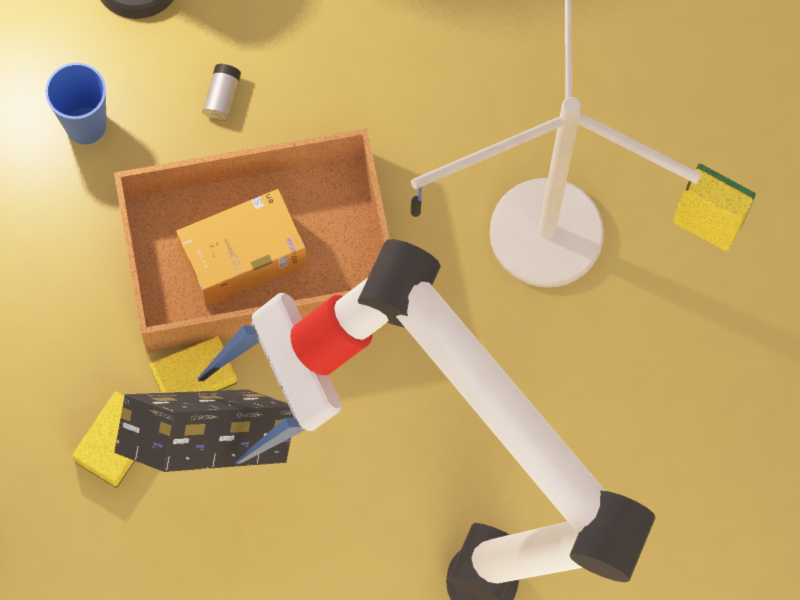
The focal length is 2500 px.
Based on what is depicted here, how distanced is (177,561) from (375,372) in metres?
0.318

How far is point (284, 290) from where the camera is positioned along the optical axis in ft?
9.645

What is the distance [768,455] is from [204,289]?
67.9 centimetres

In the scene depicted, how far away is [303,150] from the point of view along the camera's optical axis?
2.936 m

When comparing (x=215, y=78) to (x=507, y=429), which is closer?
(x=507, y=429)

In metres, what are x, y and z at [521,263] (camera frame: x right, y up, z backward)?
(0.143, 0.043, -2.942)

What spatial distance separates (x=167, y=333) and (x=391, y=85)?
42.5cm

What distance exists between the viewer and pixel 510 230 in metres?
2.954

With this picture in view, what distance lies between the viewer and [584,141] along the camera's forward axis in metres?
3.005

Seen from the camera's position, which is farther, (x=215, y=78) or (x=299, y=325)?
(x=215, y=78)

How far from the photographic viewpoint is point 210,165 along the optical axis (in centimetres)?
292.5

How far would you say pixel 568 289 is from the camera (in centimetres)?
294.7

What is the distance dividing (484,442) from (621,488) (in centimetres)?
16.6

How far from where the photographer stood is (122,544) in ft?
9.344

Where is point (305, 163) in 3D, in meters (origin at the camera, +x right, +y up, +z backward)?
(-0.113, 0.163, -2.978)

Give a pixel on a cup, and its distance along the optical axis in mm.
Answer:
(78, 101), 2991 mm

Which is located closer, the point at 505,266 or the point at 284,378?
the point at 284,378

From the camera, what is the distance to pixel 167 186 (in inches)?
116.62
